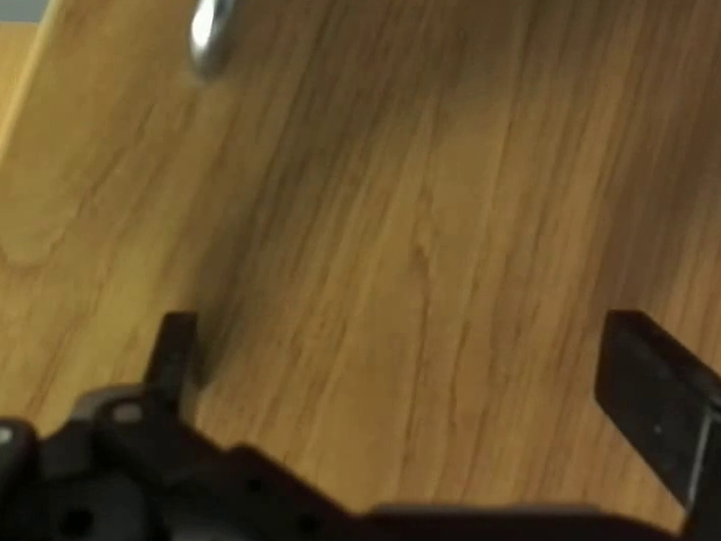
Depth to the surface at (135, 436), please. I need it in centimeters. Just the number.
11
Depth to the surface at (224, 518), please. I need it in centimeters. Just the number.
9
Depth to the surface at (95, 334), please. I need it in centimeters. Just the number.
15
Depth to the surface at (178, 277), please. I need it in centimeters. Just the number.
16
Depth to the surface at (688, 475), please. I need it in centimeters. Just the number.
14
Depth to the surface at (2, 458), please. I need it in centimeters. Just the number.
10
